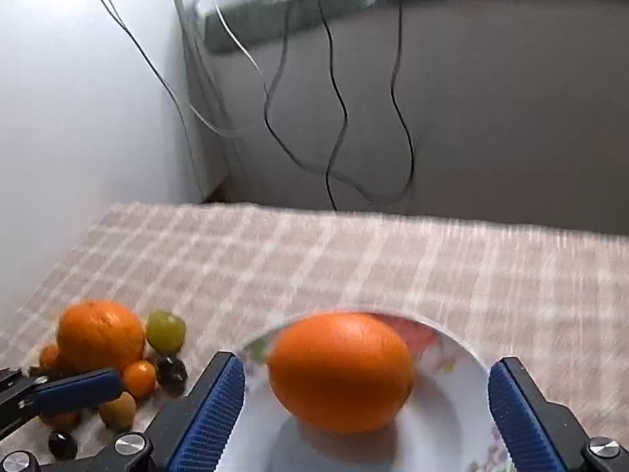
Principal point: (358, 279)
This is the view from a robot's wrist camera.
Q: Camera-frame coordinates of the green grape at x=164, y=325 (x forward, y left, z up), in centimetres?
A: 29.0, 15.1, -5.5
